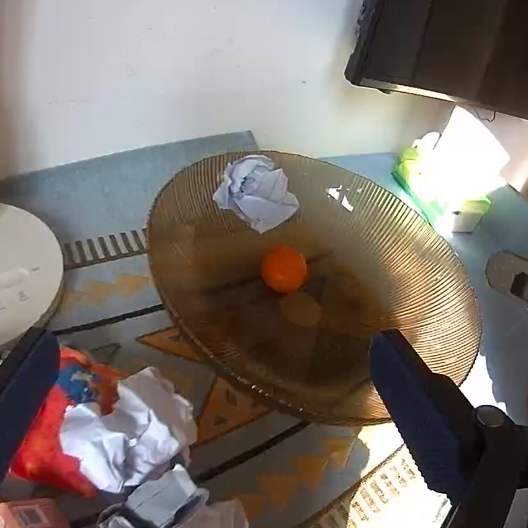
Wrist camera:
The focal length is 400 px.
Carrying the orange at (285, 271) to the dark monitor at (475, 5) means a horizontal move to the right in the frame.
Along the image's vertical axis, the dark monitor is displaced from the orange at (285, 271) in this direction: up.
